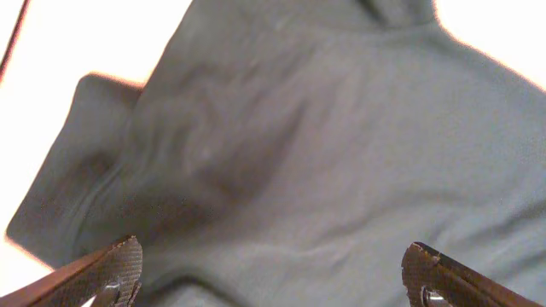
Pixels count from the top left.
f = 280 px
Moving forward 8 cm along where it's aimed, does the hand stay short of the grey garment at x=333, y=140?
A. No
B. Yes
B
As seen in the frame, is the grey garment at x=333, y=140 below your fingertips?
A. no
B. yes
A
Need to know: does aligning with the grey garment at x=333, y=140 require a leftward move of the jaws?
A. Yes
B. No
B
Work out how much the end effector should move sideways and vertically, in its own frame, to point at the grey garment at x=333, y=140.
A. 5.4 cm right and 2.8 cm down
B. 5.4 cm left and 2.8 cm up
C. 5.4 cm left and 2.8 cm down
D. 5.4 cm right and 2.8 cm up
A
